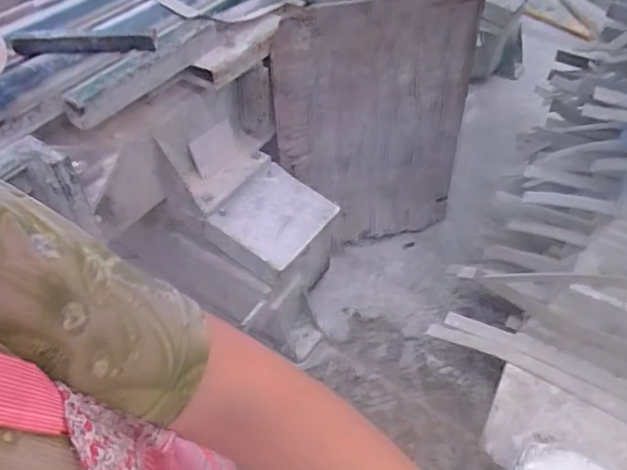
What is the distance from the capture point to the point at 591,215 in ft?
3.674

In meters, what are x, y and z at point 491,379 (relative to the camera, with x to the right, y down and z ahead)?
(0.473, 0.384, 1.372)

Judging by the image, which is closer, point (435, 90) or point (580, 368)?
point (580, 368)

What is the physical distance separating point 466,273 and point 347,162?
0.472m

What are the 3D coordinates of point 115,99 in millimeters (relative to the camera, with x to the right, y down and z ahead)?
(-352, -240, 915)

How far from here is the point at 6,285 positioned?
20.3 cm

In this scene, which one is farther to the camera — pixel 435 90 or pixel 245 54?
pixel 435 90

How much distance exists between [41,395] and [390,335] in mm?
1325

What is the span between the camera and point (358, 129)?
142.9 cm

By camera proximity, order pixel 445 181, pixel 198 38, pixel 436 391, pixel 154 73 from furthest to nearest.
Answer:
pixel 445 181 > pixel 436 391 > pixel 198 38 > pixel 154 73

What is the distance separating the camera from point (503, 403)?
1.080m

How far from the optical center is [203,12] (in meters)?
1.099

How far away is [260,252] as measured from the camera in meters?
1.208

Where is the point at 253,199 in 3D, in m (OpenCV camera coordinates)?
(-0.150, -0.090, 1.295)

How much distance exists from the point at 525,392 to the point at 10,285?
1.122m

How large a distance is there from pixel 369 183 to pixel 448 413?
2.249 ft

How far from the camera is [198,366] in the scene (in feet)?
0.850

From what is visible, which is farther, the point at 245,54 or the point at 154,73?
the point at 245,54

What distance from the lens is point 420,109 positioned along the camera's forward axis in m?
1.494

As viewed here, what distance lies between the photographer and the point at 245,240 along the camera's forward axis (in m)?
1.212

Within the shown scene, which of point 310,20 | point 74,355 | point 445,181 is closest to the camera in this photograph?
point 74,355

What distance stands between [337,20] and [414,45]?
23.3cm

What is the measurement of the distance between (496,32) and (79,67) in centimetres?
173.2
